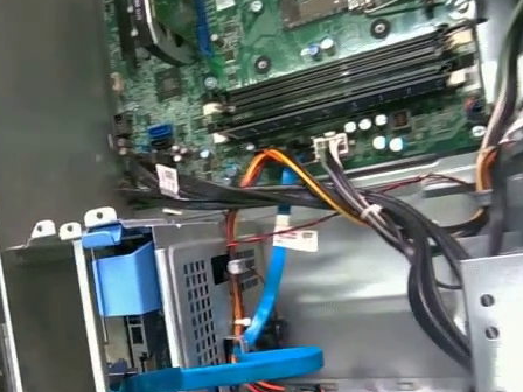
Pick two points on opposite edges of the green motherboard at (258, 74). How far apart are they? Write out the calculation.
True size ≈ 24.7 cm
Edges: (112, 74), (478, 74)
Size in the image = 478 - 112 = 366 px
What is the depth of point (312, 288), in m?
0.327
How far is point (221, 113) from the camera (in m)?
0.314
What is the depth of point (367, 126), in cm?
27.4
